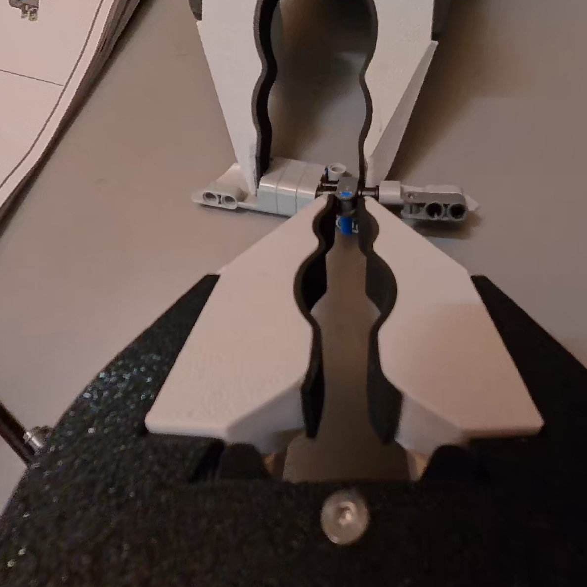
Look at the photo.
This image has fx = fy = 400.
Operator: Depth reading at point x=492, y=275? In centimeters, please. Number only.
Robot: 15.0
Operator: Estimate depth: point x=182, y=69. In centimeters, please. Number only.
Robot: 19.2
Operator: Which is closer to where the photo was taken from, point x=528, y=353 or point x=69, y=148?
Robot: point x=528, y=353
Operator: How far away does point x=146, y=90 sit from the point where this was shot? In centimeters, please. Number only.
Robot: 19.1
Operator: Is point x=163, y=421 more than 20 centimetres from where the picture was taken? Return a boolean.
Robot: False
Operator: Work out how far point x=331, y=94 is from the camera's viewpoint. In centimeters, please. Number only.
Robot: 17.8
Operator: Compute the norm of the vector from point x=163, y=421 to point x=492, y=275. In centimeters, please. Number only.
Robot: 13.0
